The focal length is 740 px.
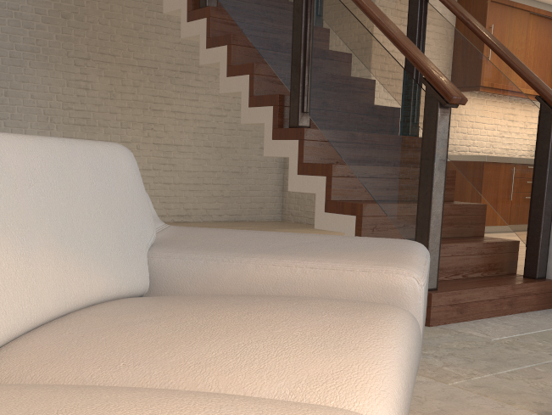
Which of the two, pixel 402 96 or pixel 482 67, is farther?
pixel 482 67

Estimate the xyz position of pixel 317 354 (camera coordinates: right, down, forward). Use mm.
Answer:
(65, 230, 1143)

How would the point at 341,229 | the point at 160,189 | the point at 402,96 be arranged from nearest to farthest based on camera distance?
the point at 402,96 < the point at 341,229 < the point at 160,189

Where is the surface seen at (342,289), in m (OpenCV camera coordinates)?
(0.16, 0.20, 1.77)

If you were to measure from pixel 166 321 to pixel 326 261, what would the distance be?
581 mm

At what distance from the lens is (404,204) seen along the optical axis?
359 centimetres

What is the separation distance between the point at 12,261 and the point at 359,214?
2.61m

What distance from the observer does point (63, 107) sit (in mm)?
7961

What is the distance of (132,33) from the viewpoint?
837cm

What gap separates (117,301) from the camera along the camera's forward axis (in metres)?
1.64

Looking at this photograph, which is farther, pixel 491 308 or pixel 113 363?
pixel 491 308

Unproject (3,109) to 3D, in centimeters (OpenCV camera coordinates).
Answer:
(-268, -95, 760)

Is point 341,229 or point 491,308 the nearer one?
point 491,308

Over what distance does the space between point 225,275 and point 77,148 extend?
17.9 inches

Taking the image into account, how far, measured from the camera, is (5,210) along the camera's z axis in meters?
1.36

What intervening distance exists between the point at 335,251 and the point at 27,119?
21.3 ft

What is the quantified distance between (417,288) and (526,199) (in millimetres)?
2560

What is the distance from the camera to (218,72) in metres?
9.04

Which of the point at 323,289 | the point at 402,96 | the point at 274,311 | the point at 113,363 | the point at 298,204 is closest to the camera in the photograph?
the point at 113,363

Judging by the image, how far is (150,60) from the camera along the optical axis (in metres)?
8.52

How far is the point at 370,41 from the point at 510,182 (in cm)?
114

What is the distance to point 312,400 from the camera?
3.34 ft

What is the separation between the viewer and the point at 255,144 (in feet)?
30.9
